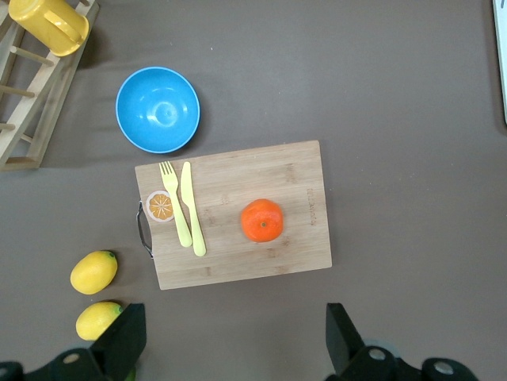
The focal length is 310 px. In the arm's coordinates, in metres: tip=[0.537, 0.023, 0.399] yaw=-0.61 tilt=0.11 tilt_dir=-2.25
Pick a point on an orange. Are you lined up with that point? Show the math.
Orange: at (261, 221)
Where the gripper would land: (251, 186)
Gap right in the picture ≈ 0.016 m
Gap up in the picture ≈ -0.046 m
Picture right, in the arm's axes = (cos(yaw), sin(yaw)) = (cos(-0.61), sin(-0.61)) = (0.820, -0.573)
Picture up, in the arm's axes = (-sin(yaw), cos(yaw)) = (0.573, 0.820)
Move = gap right × picture right + gap up × picture up = 0.016 × (0.820, -0.573) + (-0.046) × (0.573, 0.820) = (-0.013, -0.047) m
Goal = tip + move = (0.537, 0.023) + (-0.013, -0.047) = (0.524, -0.024) m
Distance to move = √((-0.013)² + (-0.047)²) = 0.049 m
Lined up (within 0.02 m)? 0.049 ≥ 0.02, so no
